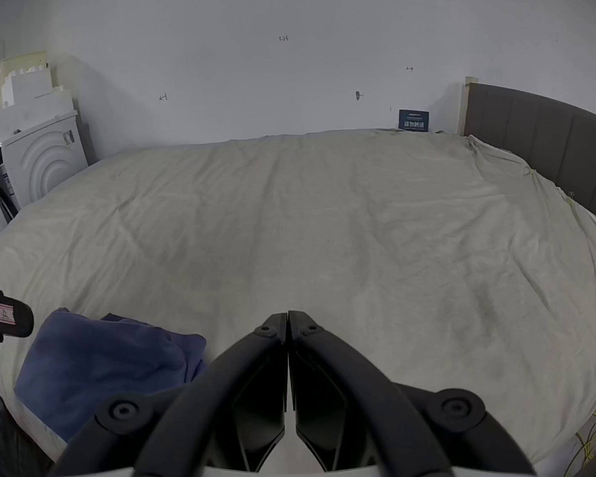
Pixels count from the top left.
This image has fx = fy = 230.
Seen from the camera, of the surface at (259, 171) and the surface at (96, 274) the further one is the surface at (259, 171).
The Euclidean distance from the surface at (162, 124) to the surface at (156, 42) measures 0.459 m.
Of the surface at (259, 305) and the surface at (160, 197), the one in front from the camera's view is the surface at (259, 305).
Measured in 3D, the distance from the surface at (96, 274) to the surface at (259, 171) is 0.460 m.
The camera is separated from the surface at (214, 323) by 0.258 m.
